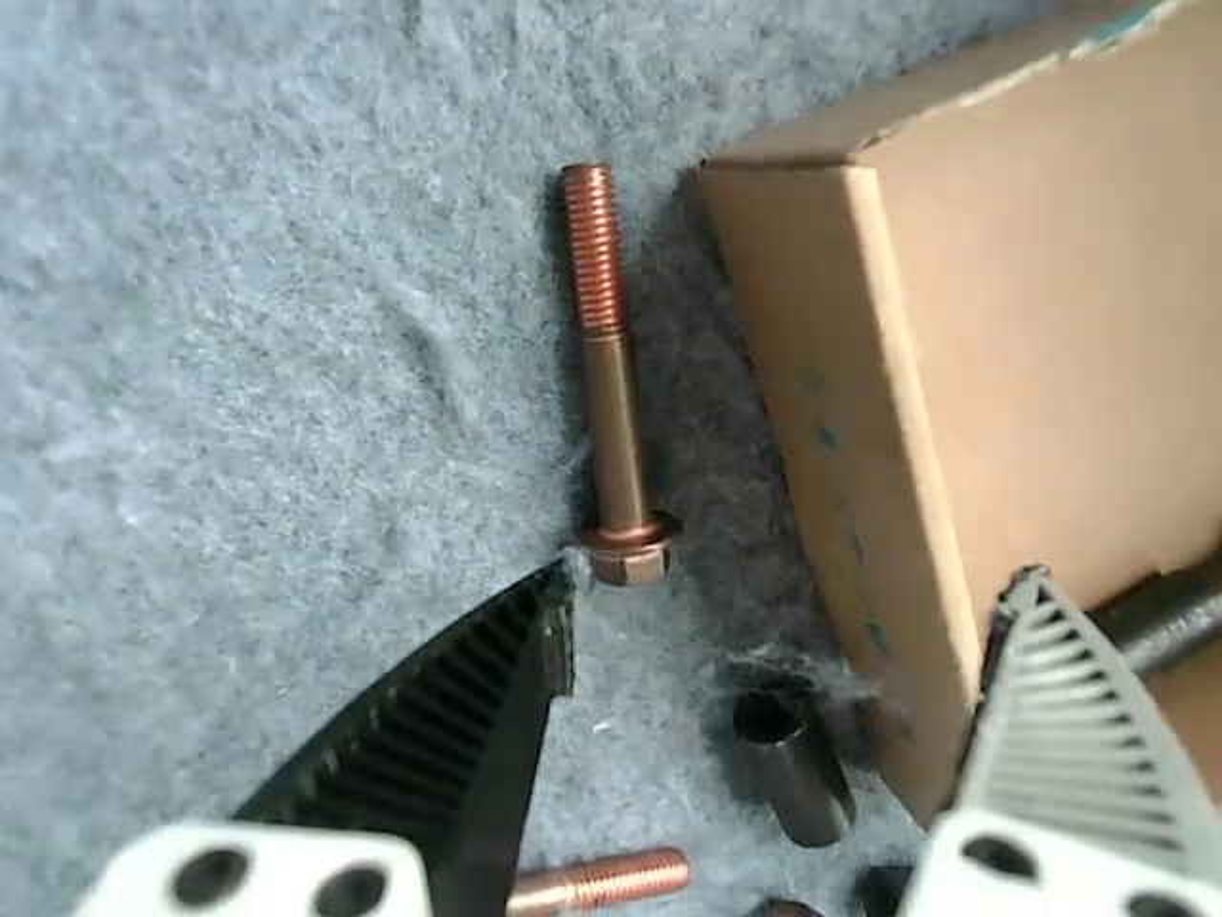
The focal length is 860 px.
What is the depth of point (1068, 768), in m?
0.077
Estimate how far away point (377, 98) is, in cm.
13.9
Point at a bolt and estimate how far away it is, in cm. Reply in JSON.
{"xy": [611, 383], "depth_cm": 15.5}
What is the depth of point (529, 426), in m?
0.161
